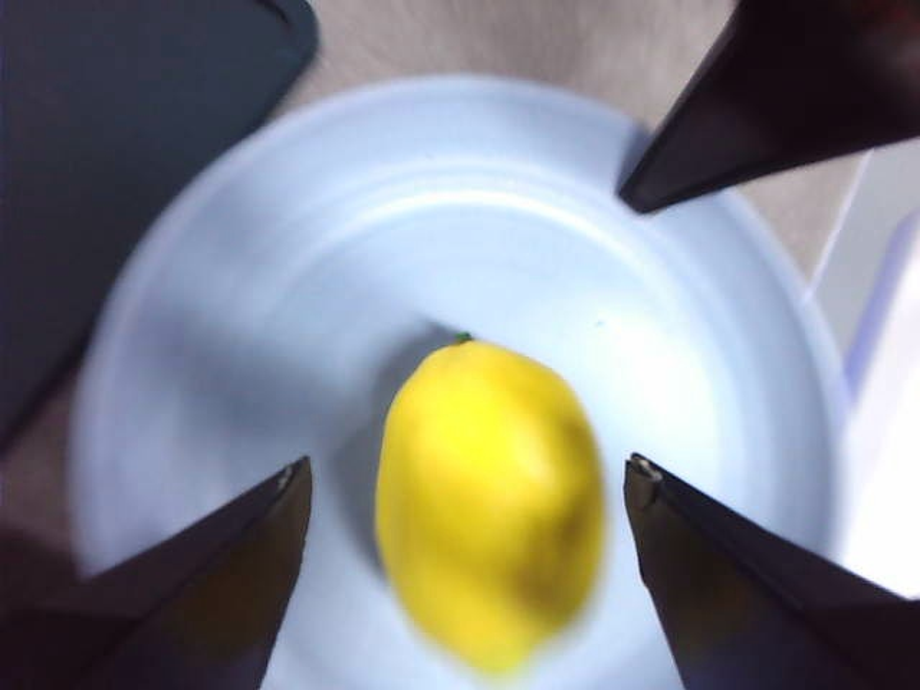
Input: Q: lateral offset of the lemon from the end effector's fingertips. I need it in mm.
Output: Right by 3 mm.
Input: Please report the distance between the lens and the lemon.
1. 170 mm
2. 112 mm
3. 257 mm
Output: 2. 112 mm
